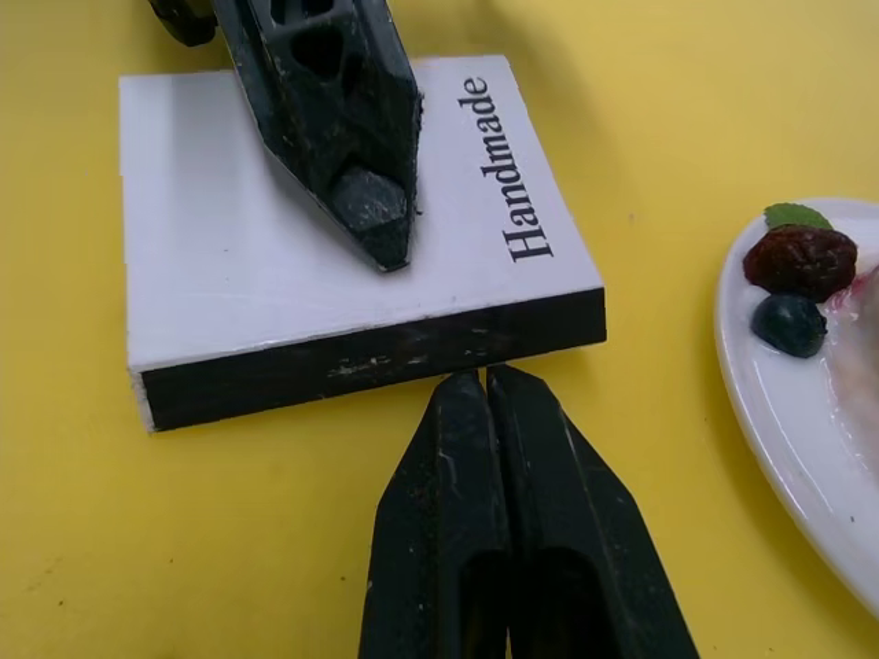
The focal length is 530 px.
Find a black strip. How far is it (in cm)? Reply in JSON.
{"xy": [372, 363], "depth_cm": 9.3}
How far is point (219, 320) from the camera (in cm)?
8.6
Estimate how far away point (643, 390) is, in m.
0.112
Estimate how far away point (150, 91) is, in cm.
10.5
